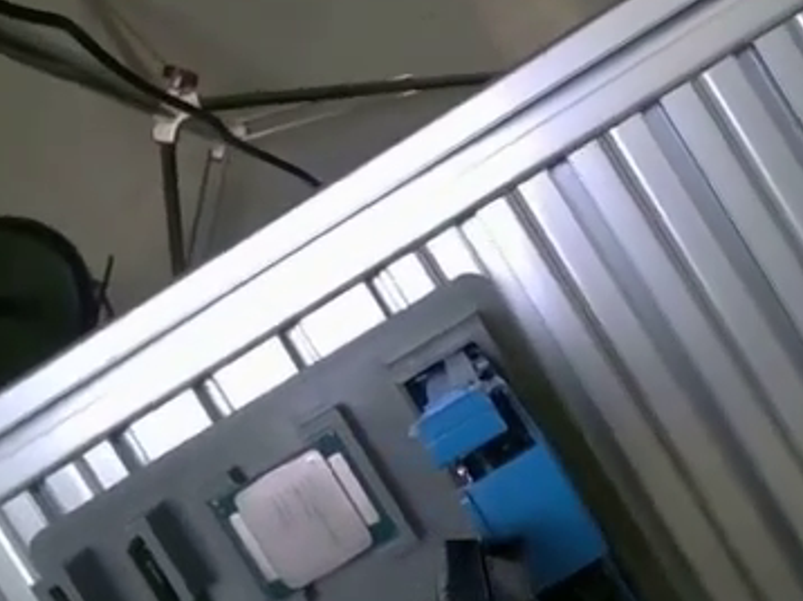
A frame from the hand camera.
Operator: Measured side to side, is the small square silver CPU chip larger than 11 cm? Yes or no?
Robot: no
